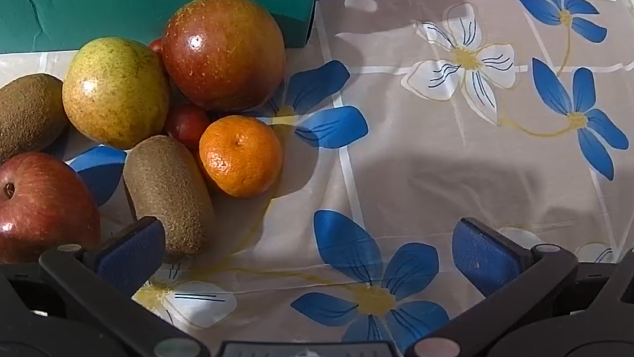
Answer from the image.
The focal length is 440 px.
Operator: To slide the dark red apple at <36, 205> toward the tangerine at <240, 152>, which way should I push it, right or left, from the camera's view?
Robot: Right
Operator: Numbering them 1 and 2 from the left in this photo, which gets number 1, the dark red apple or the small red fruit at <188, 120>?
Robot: The dark red apple
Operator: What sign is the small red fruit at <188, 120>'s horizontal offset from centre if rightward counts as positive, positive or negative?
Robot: Negative
